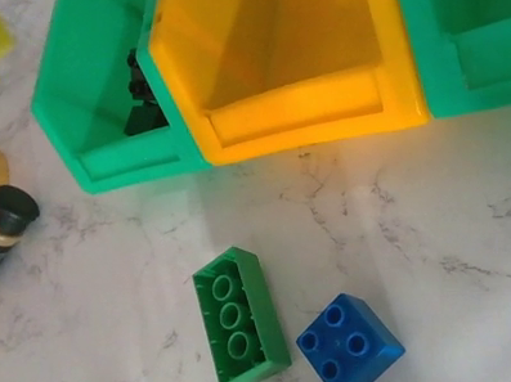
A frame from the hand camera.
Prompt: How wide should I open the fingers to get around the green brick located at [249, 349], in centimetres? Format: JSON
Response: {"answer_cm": 3.6}

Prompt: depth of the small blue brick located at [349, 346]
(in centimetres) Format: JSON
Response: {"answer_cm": 20.4}

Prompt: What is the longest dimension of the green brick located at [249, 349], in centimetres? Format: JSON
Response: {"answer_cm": 6.7}

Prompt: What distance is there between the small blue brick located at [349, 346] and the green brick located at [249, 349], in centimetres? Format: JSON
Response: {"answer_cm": 5.3}

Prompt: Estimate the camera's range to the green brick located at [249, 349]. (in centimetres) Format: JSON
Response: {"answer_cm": 23.7}

